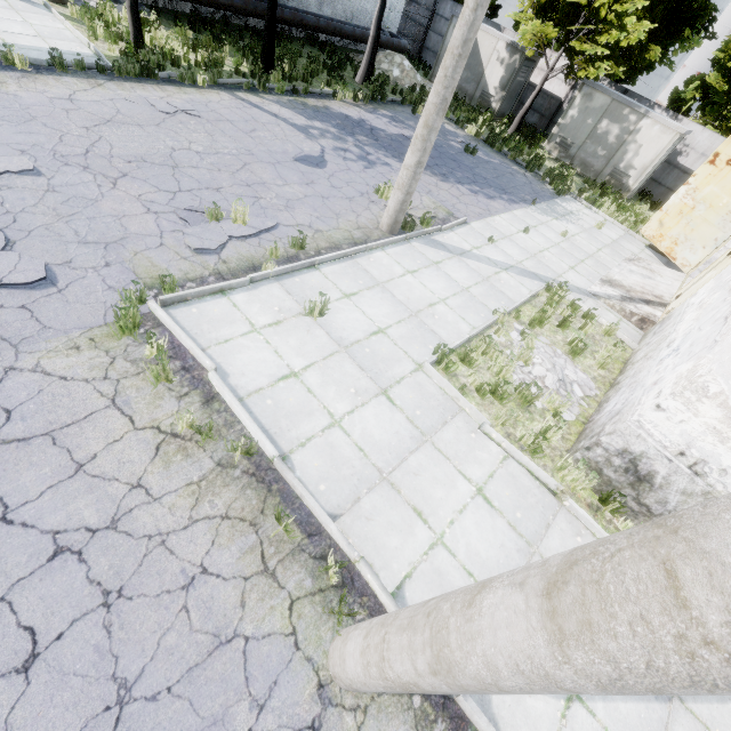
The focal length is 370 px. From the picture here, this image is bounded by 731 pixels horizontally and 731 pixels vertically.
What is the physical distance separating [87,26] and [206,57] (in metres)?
3.50

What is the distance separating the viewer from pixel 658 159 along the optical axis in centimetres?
1778

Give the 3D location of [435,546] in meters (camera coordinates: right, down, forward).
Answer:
(0.87, 2.23, 4.50)

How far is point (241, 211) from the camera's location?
7293mm

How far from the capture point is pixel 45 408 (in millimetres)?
4129

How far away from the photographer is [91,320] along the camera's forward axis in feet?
16.5

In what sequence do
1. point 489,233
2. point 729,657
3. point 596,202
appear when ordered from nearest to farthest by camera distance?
point 729,657 → point 489,233 → point 596,202

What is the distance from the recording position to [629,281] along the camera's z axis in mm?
11797

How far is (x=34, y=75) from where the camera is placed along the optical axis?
8.73m

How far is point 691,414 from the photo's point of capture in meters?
4.54

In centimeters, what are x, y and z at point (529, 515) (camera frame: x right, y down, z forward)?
(233, 214, 520)

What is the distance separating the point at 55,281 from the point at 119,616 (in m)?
4.57

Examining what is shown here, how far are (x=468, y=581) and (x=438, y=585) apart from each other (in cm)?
42

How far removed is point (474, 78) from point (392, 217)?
19.7 m

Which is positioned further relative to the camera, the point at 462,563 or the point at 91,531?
the point at 462,563

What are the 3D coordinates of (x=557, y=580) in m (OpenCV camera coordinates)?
(0.67, 0.75, 1.27)

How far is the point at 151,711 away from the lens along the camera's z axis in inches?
116

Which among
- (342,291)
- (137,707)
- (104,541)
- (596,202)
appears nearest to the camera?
(137,707)

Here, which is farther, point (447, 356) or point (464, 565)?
point (447, 356)

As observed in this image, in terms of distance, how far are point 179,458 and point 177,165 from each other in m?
7.12

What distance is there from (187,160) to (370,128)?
27.1ft

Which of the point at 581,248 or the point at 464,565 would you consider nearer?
the point at 464,565

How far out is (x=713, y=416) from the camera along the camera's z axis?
4391 millimetres
